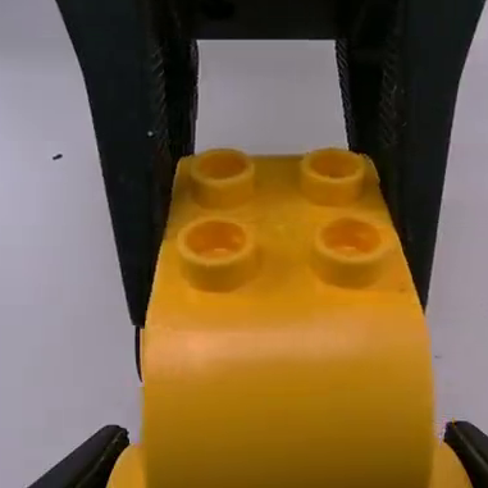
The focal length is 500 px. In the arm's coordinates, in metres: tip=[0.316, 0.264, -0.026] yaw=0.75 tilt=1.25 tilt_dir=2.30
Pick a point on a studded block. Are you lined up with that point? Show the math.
Studded block: pixel (288, 410)
Going straight down, the gripper lands at: (293, 454)
Error right in the picture ≈ -0.003 m
Error up in the picture ≈ -0.011 m (measured parallel to the ground, though from here the point appears above the landing spot)
Picture right, in the arm's axes = (cos(yaw), sin(yaw)) = (cos(0.75), sin(0.75)) = (0.732, 0.682)
Picture up, in the arm's axes = (-sin(yaw), cos(yaw)) = (-0.682, 0.732)
Move = error right * picture right + error up * picture up = -0.003 * (0.732, 0.682) + (-0.011) * (-0.682, 0.732) = (0.005, -0.010) m
Target = tip + move = (0.316, 0.264) + (0.005, -0.010) = (0.321, 0.254) m
Distance to move = sqrt(0.005^2 + (-0.010)^2) = 0.011 m
Lined up (within 0.02 m)? 0.011 < 0.02, so yes
